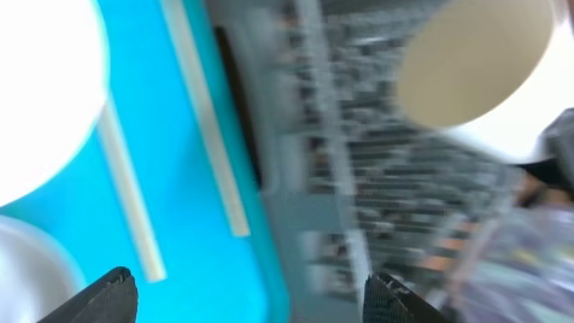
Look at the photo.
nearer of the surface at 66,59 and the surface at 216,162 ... surface at 66,59
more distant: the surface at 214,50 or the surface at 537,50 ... surface at 214,50
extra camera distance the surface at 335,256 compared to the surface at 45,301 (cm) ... 12
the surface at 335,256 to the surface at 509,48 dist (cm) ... 20
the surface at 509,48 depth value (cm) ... 21
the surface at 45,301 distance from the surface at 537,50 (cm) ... 29
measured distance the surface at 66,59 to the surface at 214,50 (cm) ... 12
